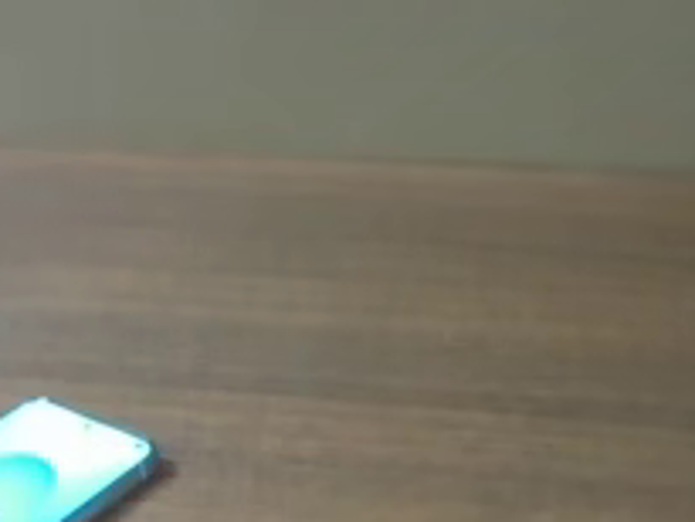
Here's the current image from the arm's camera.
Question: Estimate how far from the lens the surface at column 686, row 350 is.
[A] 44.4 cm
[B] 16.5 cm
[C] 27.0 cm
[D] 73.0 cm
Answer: A

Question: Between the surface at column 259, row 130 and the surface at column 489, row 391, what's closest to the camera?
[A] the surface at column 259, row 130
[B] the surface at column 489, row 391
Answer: B

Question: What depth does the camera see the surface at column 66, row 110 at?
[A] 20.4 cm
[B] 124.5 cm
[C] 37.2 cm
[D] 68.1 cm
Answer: D

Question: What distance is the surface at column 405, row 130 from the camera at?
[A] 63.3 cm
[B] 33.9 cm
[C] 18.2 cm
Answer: A

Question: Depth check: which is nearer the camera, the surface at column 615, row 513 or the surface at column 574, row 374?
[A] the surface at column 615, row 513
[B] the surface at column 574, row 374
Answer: A

